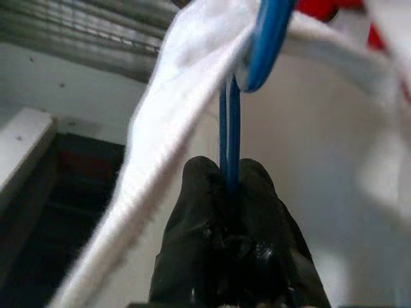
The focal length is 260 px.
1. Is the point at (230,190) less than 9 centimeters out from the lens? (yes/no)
yes
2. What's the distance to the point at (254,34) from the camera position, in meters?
0.066 meters
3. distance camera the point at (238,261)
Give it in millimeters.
61 millimeters
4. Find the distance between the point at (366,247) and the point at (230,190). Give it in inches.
3.3 inches
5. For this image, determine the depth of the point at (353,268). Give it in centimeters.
12.0 centimeters
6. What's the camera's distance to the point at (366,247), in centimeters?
11.6 centimeters
